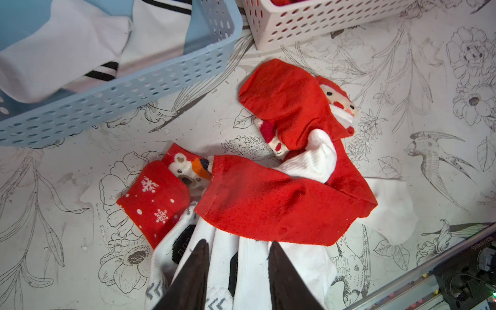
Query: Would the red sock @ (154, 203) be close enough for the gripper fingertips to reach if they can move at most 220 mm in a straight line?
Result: yes
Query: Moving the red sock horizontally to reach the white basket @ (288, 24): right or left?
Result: right
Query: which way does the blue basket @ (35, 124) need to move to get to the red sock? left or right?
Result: right
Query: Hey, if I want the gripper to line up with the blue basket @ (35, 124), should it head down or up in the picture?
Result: up
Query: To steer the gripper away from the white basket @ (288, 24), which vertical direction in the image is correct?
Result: down
